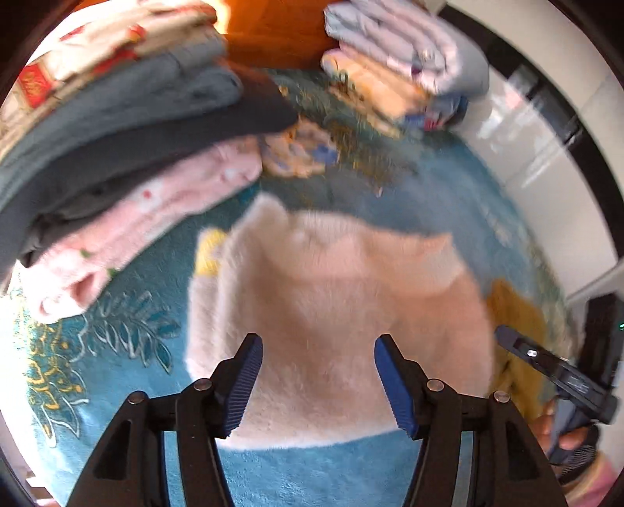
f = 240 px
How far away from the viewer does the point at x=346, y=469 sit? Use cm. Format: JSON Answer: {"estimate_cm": 13.9}
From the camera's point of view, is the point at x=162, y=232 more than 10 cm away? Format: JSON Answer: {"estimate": true}
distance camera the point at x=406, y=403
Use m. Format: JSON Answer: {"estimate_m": 0.068}
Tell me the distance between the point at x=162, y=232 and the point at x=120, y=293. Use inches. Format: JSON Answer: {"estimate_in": 2.6}
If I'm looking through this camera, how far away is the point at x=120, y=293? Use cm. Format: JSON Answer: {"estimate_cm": 15.3}
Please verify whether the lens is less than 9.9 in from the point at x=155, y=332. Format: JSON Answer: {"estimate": true}
